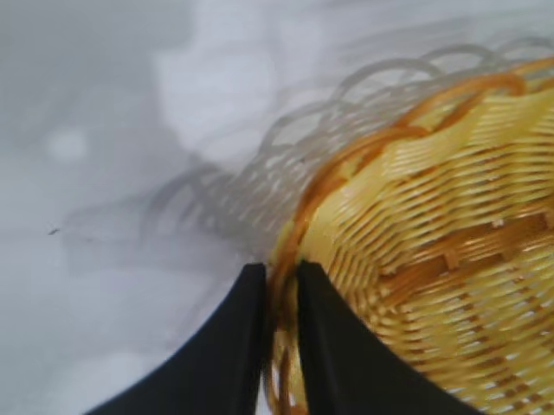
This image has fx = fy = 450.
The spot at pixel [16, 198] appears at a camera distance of 13.9 centimeters.
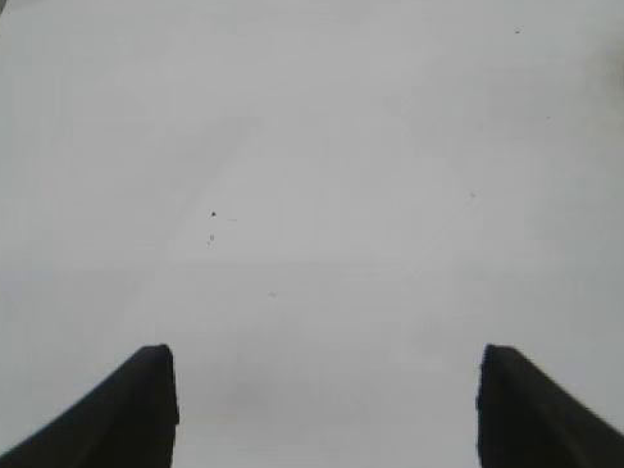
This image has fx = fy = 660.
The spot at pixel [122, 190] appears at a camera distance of 45.6 centimeters.
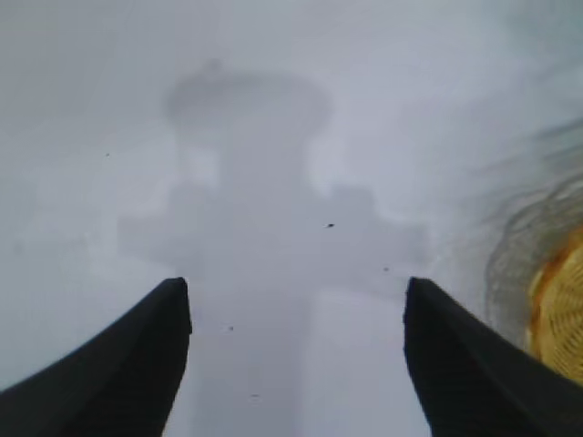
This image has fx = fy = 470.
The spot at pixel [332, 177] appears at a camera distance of 26.7 centimeters.
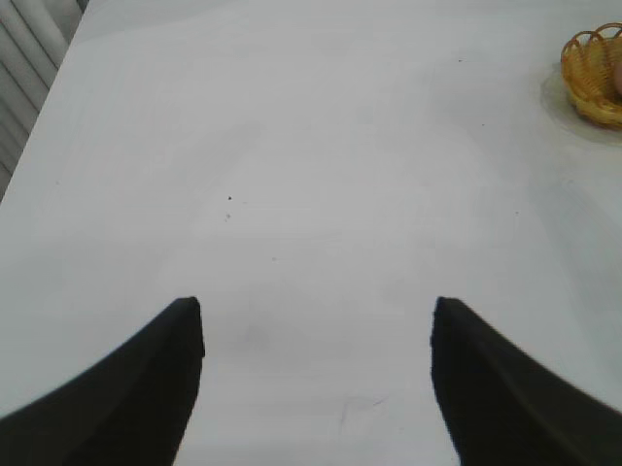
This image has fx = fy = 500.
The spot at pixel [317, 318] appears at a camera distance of 36.7 centimeters.
